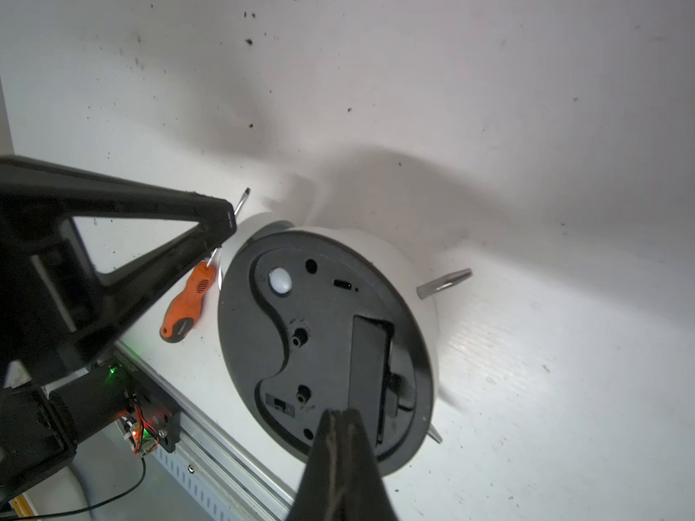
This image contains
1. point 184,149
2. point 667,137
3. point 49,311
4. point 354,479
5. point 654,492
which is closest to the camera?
point 354,479

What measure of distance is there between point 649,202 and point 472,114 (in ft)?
0.24

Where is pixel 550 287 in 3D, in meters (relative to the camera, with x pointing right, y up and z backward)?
(0.091, -0.011, -0.135)

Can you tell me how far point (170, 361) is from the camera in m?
0.30

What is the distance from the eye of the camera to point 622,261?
122mm

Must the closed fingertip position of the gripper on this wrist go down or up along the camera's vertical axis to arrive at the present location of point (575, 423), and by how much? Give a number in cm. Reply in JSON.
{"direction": "down", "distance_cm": 2.2}

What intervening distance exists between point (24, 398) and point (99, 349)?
30.3cm

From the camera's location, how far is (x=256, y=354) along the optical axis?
0.499 ft

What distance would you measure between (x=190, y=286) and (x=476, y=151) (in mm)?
223

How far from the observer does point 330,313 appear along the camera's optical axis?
12.8 centimetres

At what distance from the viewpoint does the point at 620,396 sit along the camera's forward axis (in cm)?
13.3

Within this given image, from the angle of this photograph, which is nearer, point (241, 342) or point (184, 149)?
point (241, 342)

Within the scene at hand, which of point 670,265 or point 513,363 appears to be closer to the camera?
point 670,265

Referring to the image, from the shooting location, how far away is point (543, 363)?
144mm

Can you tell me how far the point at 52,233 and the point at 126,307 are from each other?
1.40 inches

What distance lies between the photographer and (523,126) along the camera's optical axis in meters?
0.13

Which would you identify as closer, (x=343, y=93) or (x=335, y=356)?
(x=335, y=356)

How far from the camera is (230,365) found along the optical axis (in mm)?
164

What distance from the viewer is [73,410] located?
0.30m

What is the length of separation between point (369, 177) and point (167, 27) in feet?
0.60

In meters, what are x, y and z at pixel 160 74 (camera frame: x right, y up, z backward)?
(-0.142, 0.131, -0.213)

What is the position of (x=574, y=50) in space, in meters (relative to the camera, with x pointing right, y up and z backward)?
(0.085, 0.074, -0.114)

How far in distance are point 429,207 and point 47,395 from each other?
44.3cm

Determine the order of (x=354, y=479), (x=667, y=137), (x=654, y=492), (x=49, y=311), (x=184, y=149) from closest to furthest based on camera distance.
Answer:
(x=354, y=479) < (x=49, y=311) < (x=667, y=137) < (x=654, y=492) < (x=184, y=149)

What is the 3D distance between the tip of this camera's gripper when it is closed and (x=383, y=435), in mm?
45

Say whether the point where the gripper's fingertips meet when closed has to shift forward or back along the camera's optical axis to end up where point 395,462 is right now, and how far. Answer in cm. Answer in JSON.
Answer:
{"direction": "forward", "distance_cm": 3.3}

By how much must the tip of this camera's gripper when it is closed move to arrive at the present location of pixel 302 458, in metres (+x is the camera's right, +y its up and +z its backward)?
(-0.021, -0.048, -0.060)
